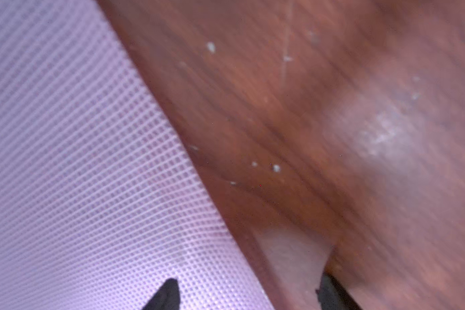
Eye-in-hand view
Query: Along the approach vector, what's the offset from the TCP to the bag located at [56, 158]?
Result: About 1.8 centimetres, forward only.
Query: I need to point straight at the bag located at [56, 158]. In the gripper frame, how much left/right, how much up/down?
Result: It's 7.9 centimetres to the left and 4.6 centimetres up.
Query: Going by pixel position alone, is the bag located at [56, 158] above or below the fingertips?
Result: The bag located at [56, 158] appears above the fingertips in the picture.
